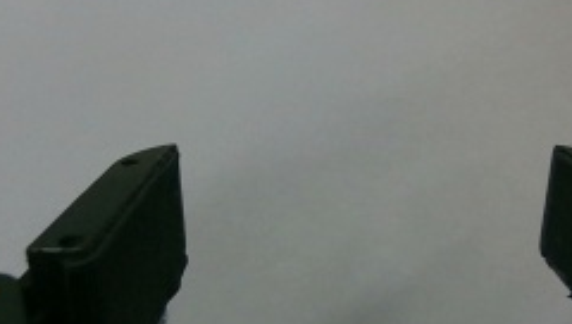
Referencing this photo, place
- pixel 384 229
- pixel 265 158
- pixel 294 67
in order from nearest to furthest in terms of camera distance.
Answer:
pixel 384 229 < pixel 265 158 < pixel 294 67

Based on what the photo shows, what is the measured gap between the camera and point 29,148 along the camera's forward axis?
199 millimetres

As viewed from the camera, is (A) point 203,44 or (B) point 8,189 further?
(A) point 203,44

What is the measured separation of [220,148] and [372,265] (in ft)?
0.225

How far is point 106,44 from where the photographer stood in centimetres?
22.7

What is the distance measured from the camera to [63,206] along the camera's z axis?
0.181 metres

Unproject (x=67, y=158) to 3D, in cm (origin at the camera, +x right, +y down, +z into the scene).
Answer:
(-7.9, -0.2, 19.4)

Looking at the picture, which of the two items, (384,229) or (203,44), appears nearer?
(384,229)

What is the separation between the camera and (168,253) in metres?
0.090

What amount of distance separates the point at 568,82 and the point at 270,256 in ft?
0.406

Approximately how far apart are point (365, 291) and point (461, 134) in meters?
0.065

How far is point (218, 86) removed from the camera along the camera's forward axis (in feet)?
0.668

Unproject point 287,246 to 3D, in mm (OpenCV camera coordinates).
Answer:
(1, 26, 162)

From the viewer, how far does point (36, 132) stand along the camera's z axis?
20.3 cm

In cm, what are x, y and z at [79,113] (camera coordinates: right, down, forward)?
(-8.0, -1.9, 20.6)

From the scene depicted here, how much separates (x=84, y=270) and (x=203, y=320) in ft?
0.309

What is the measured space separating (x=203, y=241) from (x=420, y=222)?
0.225 ft

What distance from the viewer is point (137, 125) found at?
0.199m

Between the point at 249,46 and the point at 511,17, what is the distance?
108 millimetres

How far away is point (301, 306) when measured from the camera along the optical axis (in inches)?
5.96

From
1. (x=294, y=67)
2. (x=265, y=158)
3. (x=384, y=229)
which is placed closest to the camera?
(x=384, y=229)

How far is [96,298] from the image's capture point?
0.221 ft
